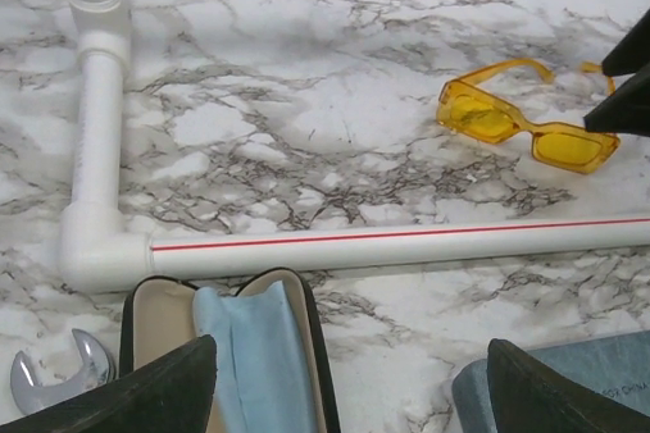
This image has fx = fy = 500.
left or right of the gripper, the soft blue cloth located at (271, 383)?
left
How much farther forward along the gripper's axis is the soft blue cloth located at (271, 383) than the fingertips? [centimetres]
5.2 cm
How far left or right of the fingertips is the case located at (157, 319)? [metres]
left 0.106 m
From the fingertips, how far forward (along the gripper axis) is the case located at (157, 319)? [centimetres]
7.3 cm
